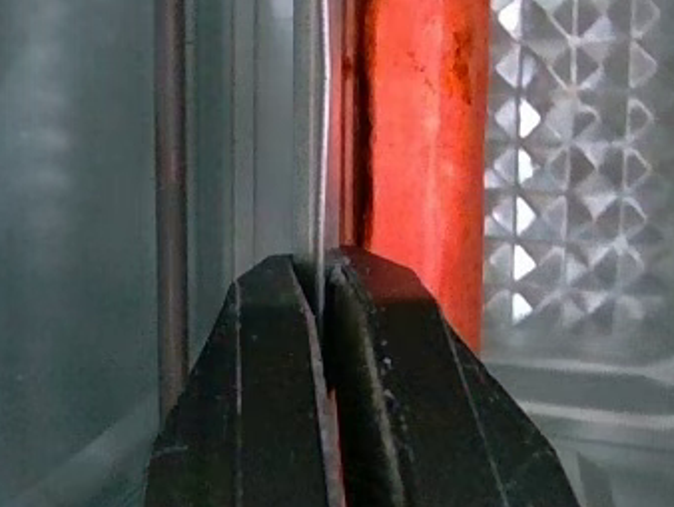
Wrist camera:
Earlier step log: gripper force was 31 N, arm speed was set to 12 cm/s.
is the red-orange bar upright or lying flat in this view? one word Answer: Upright
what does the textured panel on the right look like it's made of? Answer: Clear plastic or glass
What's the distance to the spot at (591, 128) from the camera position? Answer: 272mm.
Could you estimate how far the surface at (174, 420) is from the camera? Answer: 68mm.
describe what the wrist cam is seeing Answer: Black gripper jaws are around a thin upright edge, with a red-orange vertical bar behind them and a clear diamond-patterned panel on the right.
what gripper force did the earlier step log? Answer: The logged gripper force was 31 N.
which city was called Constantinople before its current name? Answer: Istanbul
